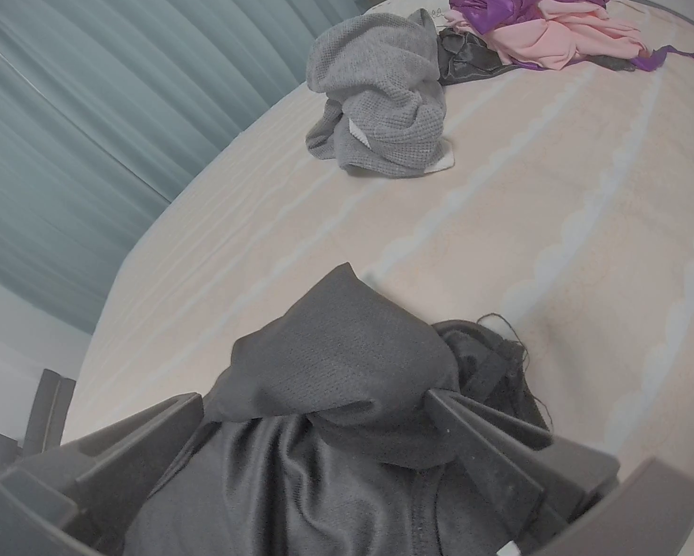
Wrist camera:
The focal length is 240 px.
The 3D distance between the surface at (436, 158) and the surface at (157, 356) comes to 381 mm.
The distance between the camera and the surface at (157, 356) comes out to 252 mm.
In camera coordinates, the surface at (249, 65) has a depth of 896 mm.
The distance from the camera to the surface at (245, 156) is 538 mm.
